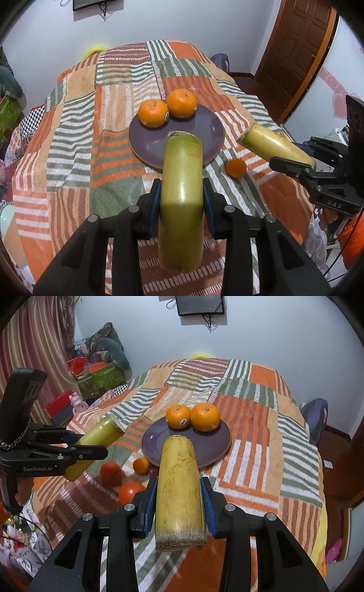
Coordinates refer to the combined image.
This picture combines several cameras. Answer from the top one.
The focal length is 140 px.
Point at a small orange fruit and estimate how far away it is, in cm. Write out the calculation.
Position in the image: (236, 168)
Endpoints: (231, 177), (240, 158)
Size in pixels = √((240 - 231)² + (177 - 158)²) = 21 px
Real size ≈ 3.5 cm
Depth = focal length × real size / size in pixels = 140 × 3.5 / 21 = 23.3 cm
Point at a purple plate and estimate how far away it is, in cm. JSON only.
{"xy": [205, 134], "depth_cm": 28.3}
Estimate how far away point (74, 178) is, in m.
0.20
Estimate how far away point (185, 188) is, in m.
0.09
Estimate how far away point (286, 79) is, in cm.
132.4
